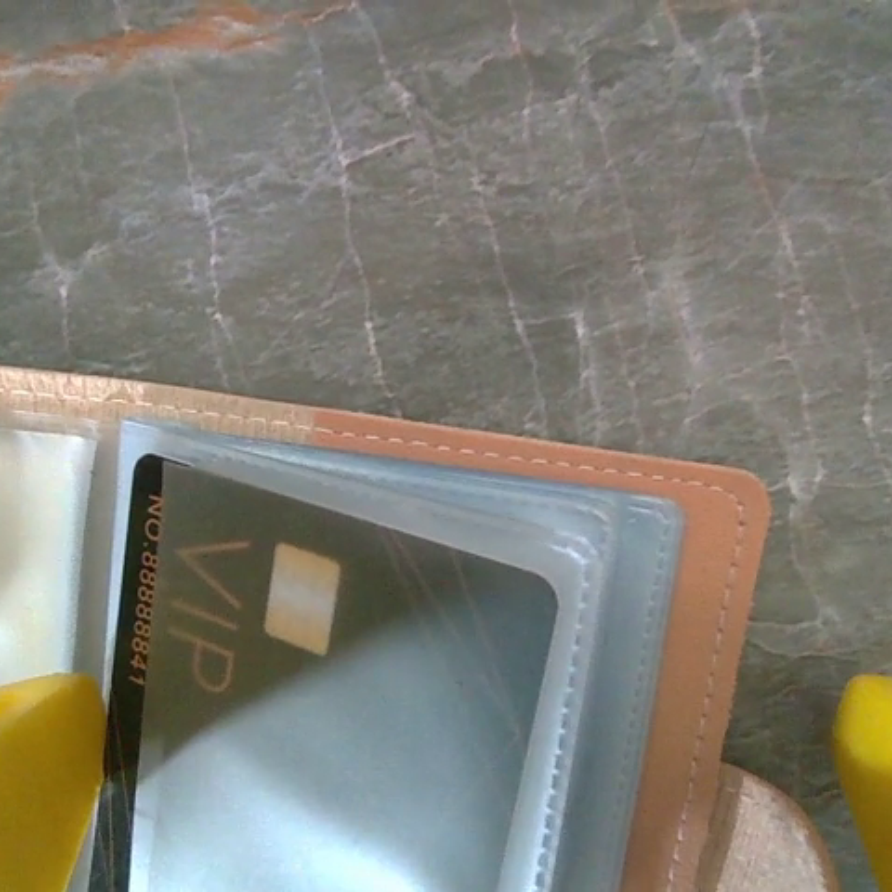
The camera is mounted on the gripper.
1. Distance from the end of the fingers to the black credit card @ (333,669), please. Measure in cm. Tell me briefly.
Distance is 2.0 cm.
